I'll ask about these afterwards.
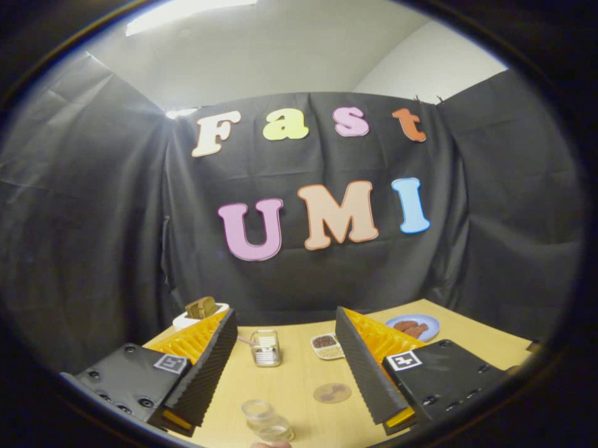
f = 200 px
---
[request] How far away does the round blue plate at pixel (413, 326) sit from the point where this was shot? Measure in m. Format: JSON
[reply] {"answer_m": 0.517}
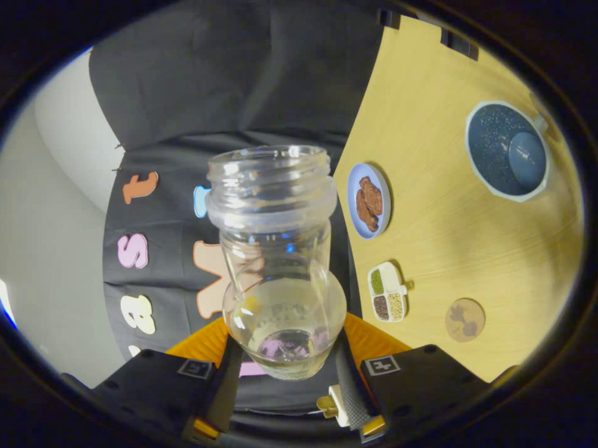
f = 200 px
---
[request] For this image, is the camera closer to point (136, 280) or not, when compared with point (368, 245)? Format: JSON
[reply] {"answer": false}
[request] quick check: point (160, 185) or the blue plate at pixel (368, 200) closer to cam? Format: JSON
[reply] {"answer": "blue plate at pixel (368, 200)"}
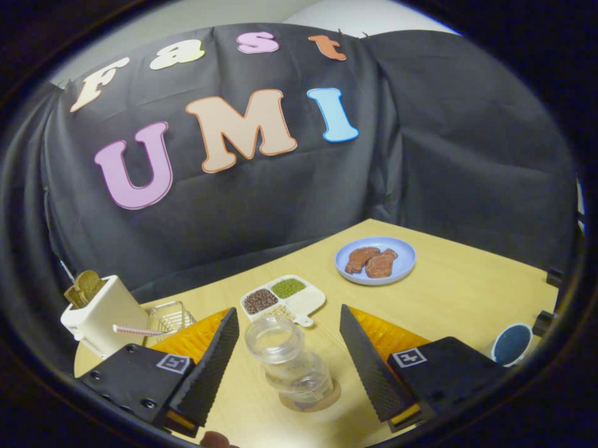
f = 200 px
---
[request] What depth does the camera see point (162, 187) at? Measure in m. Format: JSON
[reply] {"answer_m": 0.511}
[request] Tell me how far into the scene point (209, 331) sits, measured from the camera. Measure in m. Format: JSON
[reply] {"answer_m": 0.099}
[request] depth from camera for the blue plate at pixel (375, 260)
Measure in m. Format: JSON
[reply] {"answer_m": 0.451}
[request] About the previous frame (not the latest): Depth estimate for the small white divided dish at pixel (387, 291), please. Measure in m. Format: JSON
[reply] {"answer_m": 0.393}
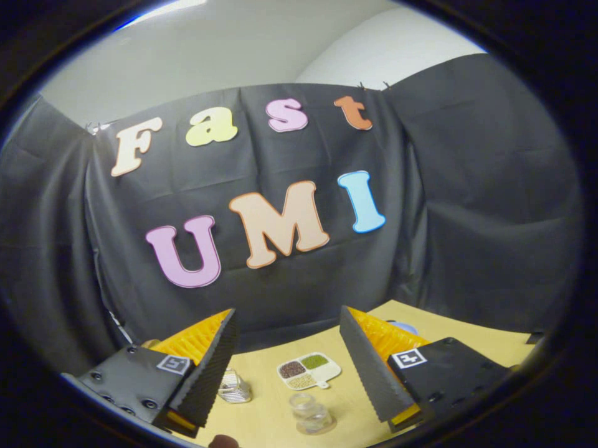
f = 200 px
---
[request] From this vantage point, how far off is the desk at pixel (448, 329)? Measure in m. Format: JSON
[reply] {"answer_m": 0.427}
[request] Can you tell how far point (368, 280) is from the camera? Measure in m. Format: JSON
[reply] {"answer_m": 0.834}
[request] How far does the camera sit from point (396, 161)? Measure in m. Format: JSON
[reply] {"answer_m": 0.958}
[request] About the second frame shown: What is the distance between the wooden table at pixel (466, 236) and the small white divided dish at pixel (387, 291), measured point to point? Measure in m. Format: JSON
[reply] {"answer_m": 0.243}
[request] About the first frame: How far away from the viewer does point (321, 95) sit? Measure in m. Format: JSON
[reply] {"answer_m": 0.964}
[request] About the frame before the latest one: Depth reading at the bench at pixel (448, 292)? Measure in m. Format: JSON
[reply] {"answer_m": 0.311}
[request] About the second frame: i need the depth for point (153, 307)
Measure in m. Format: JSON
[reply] {"answer_m": 0.682}
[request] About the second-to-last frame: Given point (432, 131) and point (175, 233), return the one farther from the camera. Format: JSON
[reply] {"answer": "point (432, 131)"}
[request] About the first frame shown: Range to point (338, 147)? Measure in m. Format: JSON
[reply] {"answer_m": 0.917}
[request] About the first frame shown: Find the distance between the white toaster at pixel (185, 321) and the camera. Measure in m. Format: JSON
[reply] {"answer_m": 0.417}
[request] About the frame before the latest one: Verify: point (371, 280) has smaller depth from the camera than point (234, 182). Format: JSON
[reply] {"answer": true}
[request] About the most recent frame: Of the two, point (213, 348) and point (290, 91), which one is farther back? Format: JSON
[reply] {"answer": "point (290, 91)"}
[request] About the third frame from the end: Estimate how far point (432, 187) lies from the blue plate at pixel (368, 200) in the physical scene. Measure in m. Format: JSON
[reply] {"answer_m": 0.203}
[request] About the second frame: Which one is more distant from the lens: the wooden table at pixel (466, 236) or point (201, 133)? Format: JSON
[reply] {"answer": "point (201, 133)"}
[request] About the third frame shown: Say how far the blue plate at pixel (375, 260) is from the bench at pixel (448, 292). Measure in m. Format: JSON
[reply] {"answer_m": 0.198}
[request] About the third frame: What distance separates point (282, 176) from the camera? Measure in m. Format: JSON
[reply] {"answer_m": 0.673}
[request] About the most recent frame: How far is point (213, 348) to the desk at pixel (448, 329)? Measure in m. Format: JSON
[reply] {"answer_m": 0.697}
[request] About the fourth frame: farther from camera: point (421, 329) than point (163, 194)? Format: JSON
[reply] {"answer": false}
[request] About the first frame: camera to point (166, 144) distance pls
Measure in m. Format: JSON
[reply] {"answer_m": 0.859}
